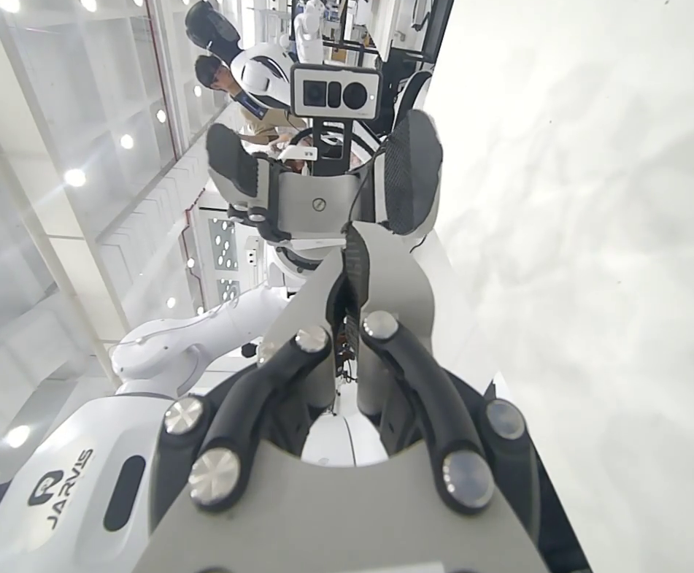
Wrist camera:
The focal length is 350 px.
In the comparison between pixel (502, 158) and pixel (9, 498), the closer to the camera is pixel (502, 158).
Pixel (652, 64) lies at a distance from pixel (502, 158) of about 5.7 inches.
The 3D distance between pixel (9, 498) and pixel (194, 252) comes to 236.3 inches.
